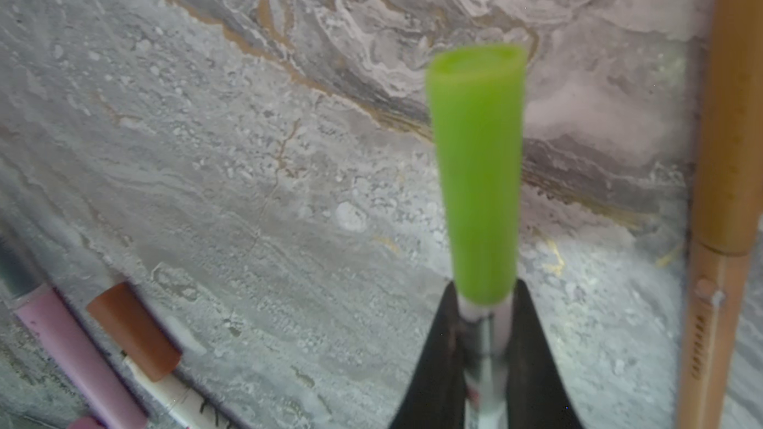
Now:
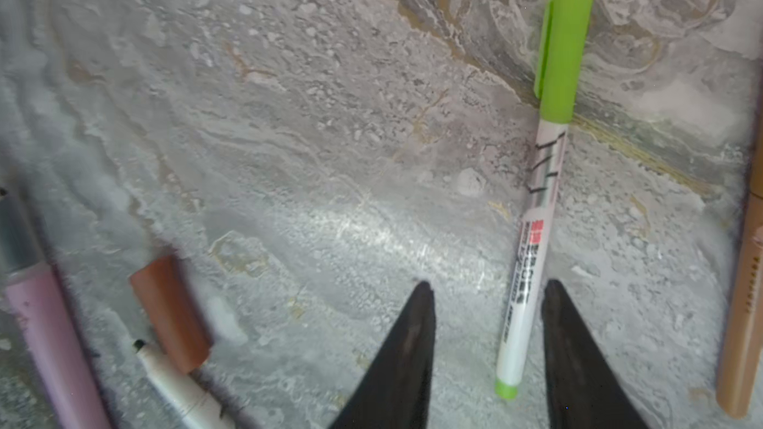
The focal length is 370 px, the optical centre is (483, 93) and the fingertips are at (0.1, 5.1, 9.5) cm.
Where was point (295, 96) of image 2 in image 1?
[165, 138]
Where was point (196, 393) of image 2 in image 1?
[177, 391]
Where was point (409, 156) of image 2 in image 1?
[284, 192]
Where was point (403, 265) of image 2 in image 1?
[310, 296]
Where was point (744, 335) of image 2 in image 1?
[697, 400]
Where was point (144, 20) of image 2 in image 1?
[24, 76]
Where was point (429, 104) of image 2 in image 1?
[286, 136]
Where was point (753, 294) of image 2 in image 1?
[700, 358]
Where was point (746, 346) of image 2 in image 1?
[702, 412]
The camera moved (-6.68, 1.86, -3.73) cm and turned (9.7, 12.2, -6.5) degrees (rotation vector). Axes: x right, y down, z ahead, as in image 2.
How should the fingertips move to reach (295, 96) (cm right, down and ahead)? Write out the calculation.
In image 1: (165, 138)
Lens distortion: small
Corrected for the turn = (165, 138) rotated by (-9.7, -12.2, 6.5) degrees = (-29, 171)
Shift in x = -29 - 295 = -324 px
Pixels from centre = -29 - 483 = -512 px
Depth = (focal length * move right - pixels from centre * move ahead) / shift = (370 * (-6.68) - (-512) * (-3.73)) / (-324) = (-2471.6 - 1909.76) / (-324) = -4381.36 / (-324) = 13.5 cm
Right of the camera = (x - centre x) * depth / focal length = (295 - 483) * 13.5 / 370 = -6.9 cm
Down from the camera = (y - centre y) * depth / focal length = (96 - 93) * 13.5 / 370 = 0.1 cm
From the fingertips = (right, down, depth) - fingertips = (-6.9, 0.1, 13.5) - (0.1, 5.1, 9.5) = (-7.0, -5.0, 4.0) cm
Between the fingers? no
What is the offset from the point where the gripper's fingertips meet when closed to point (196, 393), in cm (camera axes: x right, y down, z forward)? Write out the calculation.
In image 1: (177, 391)
Lens distortion: small
Corrected for the turn = (177, 391) rotated by (-9.7, -12.2, 6.5) degrees = (-139, 567)
Shift in x = -139 - 196 = -335 px
Pixels from centre = -139 - 483 = -622 px
Depth = (focal length * move right - pixels from centre * move ahead) / shift = (370 * (-6.68) - (-622) * (-3.73)) / (-335) = (-2471.6 - 2320.06) / (-335) = -4791.66 / (-335) = 14.3 cm
Right of the camera: about -11.1 cm
Down from the camera: about 10.8 cm
From the fingertips = (right, down, depth) - fingertips = (-11.1, 10.8, 14.3) - (0.1, 5.1, 9.5) = (-11.2, 5.7, 4.8) cm
Between the fingers? no
